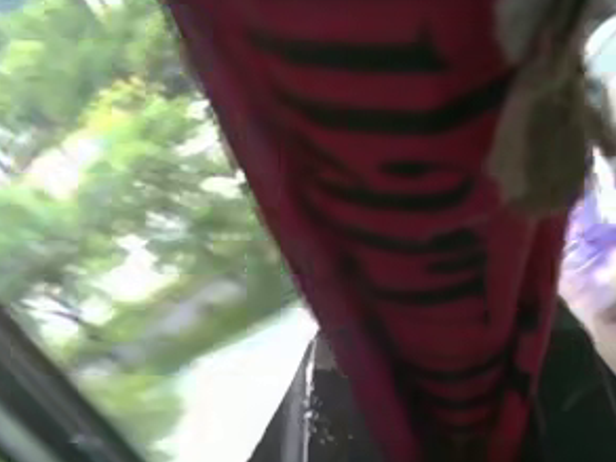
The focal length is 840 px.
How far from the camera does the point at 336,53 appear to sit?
0.165 feet

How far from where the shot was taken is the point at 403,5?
1.87 inches

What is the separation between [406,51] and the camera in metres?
0.049

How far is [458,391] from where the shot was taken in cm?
5.8

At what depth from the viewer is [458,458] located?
0.061m

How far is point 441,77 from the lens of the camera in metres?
0.050
